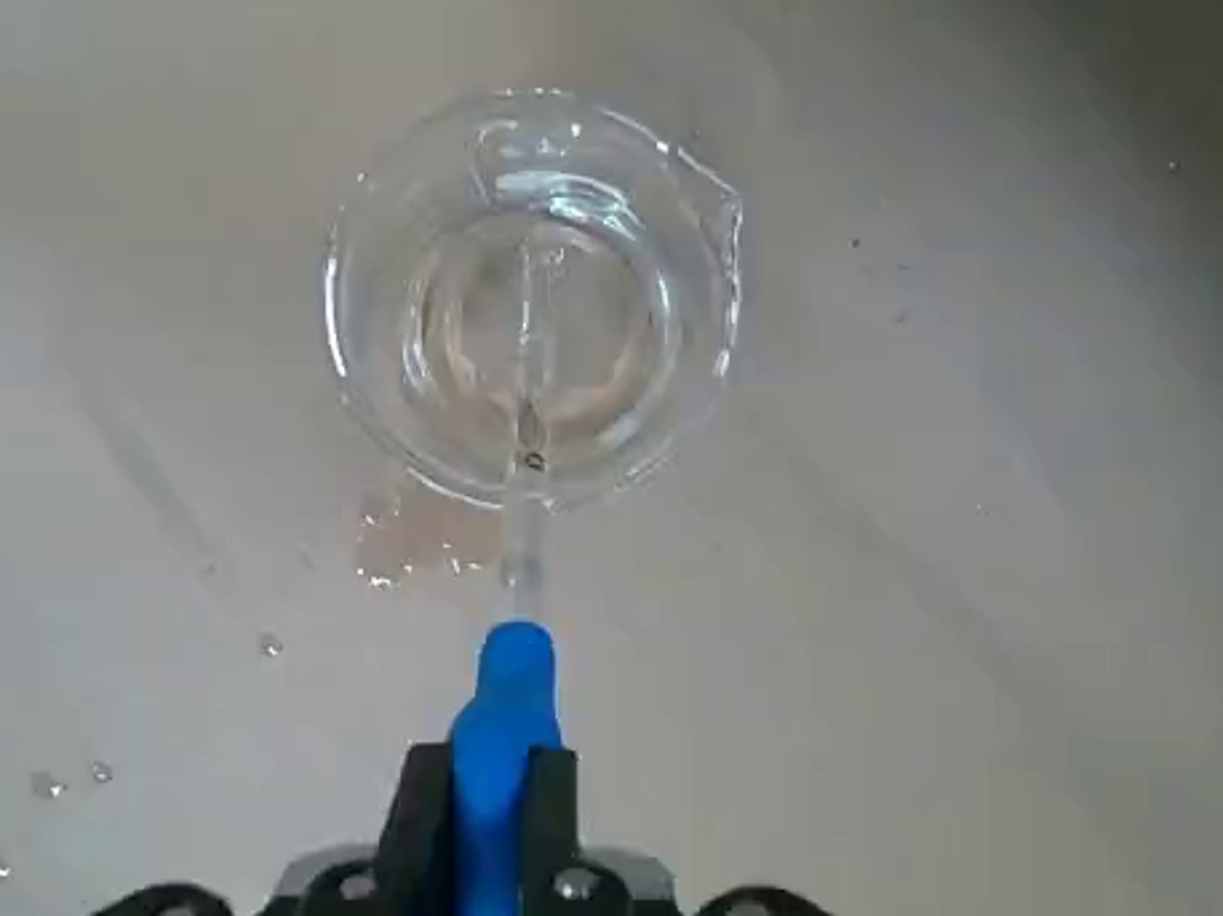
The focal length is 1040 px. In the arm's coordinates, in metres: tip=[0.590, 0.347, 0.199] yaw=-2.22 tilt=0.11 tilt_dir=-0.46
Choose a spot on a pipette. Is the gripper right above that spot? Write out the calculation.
Pipette: pixel (503, 714)
Where the gripper would land: (542, 590)
Gap right in the image: about 0.001 m
Gap up in the image: about 0.013 m (measured parallel to the ground, though from here the point appears below the landing spot)
Image right, in the arm's axes = (cos(yaw), sin(yaw)) = (cos(-2.22), sin(-2.22)) = (-0.605, -0.797)
Image up, in the arm's axes = (-sin(yaw), cos(yaw)) = (0.797, -0.605)
Move = gap right * image right + gap up * image up = 0.001 * (-0.605, -0.797) + 0.013 * (0.797, -0.605) = (0.010, -0.009) m
Target = tip + move = (0.590, 0.347) + (0.010, -0.009) = (0.600, 0.338) m
Distance to move = sqrt(0.010^2 + (-0.009)^2) = 0.013 m
Lined up (within 0.02 m)? 0.013 < 0.02, so yes
